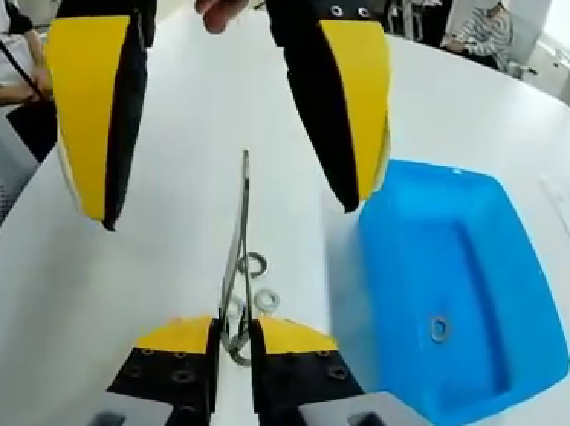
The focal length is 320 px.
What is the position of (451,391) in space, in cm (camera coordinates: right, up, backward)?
(10.7, -11.3, -15.9)

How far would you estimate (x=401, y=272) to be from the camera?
0.536ft

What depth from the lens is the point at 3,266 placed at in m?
0.15

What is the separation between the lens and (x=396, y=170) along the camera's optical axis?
0.21 m

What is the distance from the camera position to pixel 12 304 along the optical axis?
0.460ft

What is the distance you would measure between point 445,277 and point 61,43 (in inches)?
10.00

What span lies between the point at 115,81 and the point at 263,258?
157 millimetres

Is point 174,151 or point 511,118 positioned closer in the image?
point 174,151

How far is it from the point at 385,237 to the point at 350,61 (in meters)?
0.13

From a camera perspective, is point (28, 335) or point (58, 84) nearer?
point (58, 84)

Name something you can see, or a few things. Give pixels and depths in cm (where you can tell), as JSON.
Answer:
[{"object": "blue container", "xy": [482, 260], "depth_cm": 22.5}, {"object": "tweezers", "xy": [240, 243]}]

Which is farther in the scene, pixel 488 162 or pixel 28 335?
pixel 488 162

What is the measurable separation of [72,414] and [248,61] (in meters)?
0.42

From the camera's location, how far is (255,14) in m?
0.57

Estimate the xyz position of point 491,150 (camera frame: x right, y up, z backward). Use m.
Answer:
(0.278, 0.072, -0.361)

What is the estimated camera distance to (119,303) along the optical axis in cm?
16.5

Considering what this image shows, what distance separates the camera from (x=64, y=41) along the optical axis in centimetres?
5.8

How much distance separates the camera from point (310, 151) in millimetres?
286
